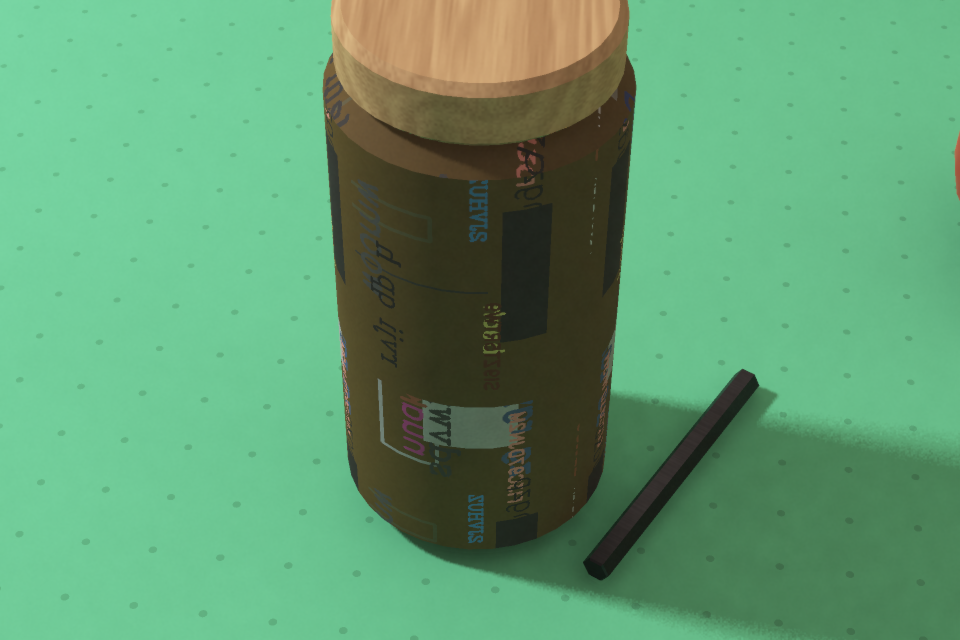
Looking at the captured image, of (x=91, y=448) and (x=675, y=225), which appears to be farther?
(x=675, y=225)

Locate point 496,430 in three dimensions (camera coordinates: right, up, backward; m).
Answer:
(0.004, -0.025, -0.394)

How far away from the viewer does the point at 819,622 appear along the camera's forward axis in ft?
1.37

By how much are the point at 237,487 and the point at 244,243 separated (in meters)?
0.09

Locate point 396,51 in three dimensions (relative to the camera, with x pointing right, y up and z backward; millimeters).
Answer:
(-16, 52, -340)

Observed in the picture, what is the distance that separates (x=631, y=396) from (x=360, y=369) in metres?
0.10

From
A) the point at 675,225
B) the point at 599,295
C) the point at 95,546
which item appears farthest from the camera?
the point at 675,225

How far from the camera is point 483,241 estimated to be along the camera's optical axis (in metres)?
0.35

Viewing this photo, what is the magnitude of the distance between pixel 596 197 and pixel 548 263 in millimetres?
17

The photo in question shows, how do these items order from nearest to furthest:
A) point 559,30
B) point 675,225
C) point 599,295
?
point 559,30
point 599,295
point 675,225

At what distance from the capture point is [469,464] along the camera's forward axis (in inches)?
15.83

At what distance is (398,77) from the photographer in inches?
13.22

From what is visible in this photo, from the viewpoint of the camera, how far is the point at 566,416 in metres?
0.40

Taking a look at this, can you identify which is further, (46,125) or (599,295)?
(46,125)

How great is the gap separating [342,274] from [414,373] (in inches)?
1.06

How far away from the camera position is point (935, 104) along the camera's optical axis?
0.56 meters

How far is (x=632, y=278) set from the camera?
50.1 centimetres

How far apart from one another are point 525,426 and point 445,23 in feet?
0.32

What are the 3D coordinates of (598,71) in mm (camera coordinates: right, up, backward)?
(23, 48, -342)

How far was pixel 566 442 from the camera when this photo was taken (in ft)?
1.34

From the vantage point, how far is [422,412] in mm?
393

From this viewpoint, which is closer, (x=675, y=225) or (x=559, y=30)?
(x=559, y=30)

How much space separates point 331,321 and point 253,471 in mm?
57
